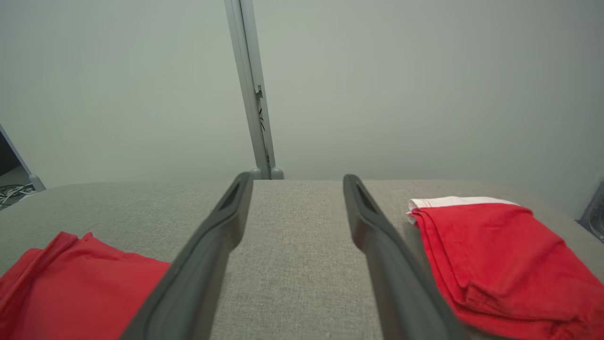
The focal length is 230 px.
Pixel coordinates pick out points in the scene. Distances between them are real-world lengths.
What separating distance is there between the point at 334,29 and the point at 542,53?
0.48m

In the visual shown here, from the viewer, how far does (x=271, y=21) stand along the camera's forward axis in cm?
55.2

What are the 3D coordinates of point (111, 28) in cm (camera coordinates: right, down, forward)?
(-51.9, -38.3, 60.5)

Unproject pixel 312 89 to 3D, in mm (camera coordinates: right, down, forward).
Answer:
(28, -210, 617)

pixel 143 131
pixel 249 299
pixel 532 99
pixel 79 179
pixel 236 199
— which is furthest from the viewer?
pixel 79 179

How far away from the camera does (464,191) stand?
0.38 metres

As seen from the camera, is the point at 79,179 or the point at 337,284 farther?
the point at 79,179

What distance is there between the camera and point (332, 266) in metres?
0.26

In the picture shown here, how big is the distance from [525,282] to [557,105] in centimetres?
62.6

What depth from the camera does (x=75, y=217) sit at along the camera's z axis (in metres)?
0.38

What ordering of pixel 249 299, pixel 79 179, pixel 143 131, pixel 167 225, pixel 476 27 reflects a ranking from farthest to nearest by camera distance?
pixel 79 179 > pixel 143 131 > pixel 476 27 > pixel 167 225 > pixel 249 299

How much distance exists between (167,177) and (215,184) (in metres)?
0.48

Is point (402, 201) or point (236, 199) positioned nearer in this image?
point (236, 199)

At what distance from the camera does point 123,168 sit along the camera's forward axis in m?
0.84

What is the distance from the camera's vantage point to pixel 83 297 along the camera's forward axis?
19.7 centimetres

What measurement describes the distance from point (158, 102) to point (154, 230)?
20.24 inches

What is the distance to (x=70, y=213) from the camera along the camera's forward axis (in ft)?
1.30

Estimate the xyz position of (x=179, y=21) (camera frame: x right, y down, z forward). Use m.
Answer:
(-0.313, -0.375, 0.577)

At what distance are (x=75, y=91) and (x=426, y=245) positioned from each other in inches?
40.75

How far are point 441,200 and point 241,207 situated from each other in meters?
0.28

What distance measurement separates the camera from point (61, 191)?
0.50 metres

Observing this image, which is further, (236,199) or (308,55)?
(308,55)

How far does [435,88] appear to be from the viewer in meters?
0.57
